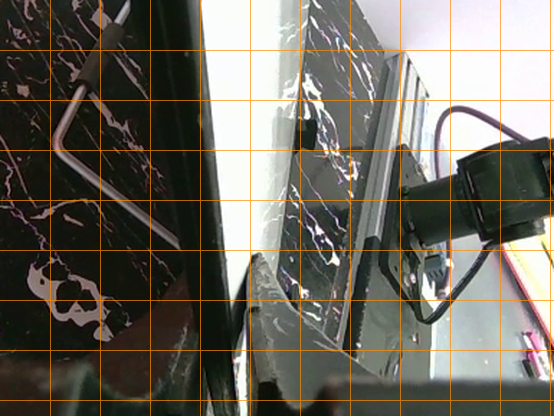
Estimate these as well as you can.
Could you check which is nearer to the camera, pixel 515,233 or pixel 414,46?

pixel 515,233

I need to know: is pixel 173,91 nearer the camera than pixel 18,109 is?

yes

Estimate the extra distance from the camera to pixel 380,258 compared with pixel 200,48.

about 45.8 centimetres

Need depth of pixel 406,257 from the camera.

about 55.8 centimetres

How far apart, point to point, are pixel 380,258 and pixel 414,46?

about 40.0 centimetres

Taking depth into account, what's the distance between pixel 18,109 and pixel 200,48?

about 21.8 centimetres

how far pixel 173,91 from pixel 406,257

about 51.8 centimetres

